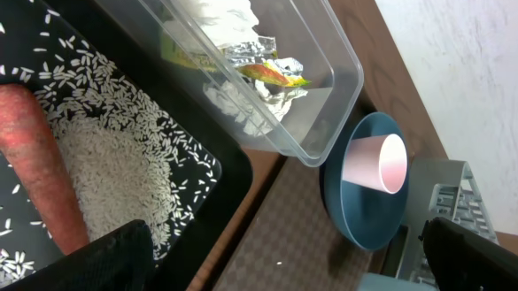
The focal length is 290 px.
the carrot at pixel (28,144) or the blue plate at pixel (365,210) closer to end-of-arm tool ... the carrot
